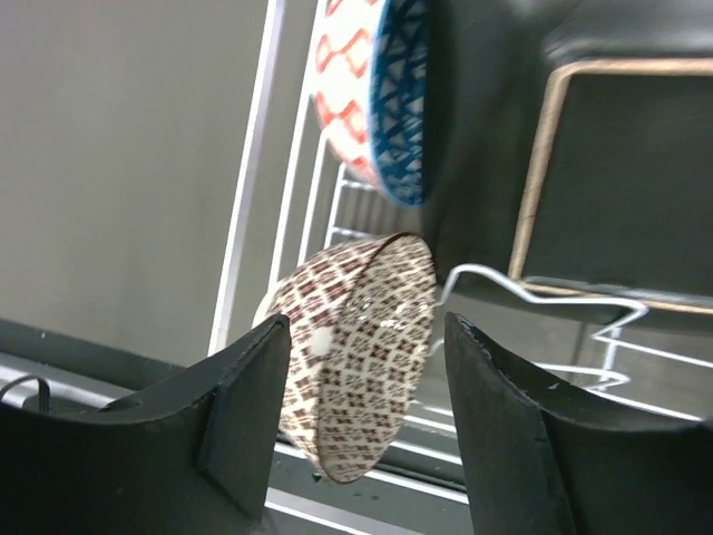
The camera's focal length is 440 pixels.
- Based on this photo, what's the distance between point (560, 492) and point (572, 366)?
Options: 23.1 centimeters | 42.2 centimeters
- 23.1 centimeters
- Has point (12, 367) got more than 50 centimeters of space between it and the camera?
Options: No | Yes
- No
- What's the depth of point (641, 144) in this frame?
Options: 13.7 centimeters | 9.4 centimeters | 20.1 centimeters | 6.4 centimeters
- 13.7 centimeters
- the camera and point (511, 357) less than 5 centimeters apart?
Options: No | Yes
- No
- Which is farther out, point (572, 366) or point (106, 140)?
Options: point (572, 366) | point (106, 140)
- point (106, 140)
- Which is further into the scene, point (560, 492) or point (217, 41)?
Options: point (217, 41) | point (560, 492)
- point (217, 41)
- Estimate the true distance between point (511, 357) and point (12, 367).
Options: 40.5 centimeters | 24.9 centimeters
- 40.5 centimeters
